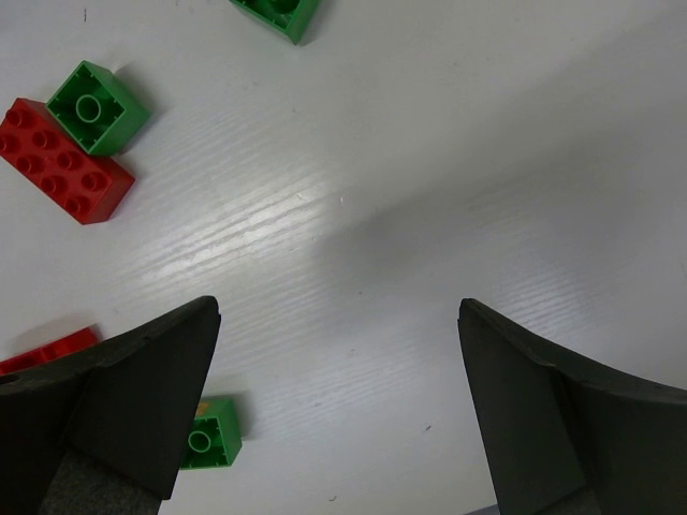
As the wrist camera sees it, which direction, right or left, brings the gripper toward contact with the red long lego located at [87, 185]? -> left
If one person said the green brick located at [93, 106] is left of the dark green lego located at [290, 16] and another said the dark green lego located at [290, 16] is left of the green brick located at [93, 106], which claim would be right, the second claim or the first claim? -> the first claim
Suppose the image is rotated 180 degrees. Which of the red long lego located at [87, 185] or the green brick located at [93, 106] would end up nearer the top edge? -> the red long lego
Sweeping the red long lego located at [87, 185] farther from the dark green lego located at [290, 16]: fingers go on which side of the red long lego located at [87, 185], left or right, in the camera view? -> right
